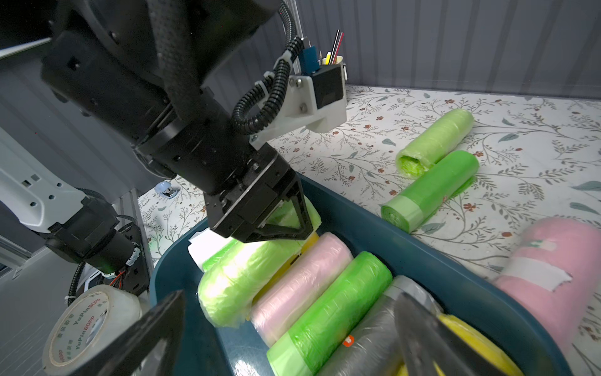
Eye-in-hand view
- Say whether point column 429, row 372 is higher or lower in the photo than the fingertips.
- Lower.
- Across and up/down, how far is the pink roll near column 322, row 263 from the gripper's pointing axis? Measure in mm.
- 34mm right and 93mm down.
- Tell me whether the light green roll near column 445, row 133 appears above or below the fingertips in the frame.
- Above.
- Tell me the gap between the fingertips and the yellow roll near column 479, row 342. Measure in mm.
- Approx. 168mm.
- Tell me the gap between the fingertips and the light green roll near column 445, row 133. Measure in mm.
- Approx. 362mm.
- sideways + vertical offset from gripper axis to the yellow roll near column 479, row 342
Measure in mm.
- 142mm right and 84mm down.
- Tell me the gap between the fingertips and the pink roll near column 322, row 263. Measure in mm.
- Approx. 151mm.
